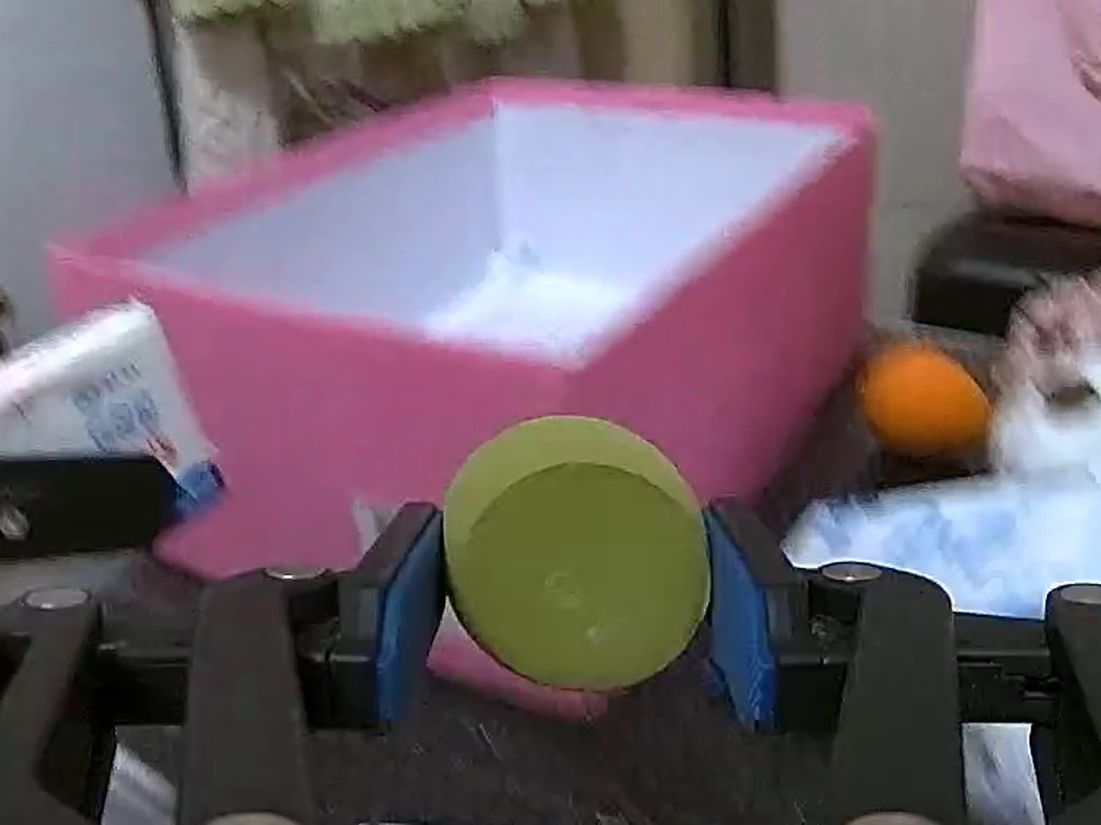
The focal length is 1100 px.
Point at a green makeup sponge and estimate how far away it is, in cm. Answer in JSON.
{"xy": [578, 554], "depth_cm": 13.0}
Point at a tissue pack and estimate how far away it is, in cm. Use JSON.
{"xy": [60, 397], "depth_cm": 17.9}
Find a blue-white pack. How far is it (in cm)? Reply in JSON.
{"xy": [995, 543], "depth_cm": 27.3}
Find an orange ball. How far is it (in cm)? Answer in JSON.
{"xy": [922, 397], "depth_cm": 38.6}
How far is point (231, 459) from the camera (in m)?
0.31
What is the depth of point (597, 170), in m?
0.55
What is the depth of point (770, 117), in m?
0.49
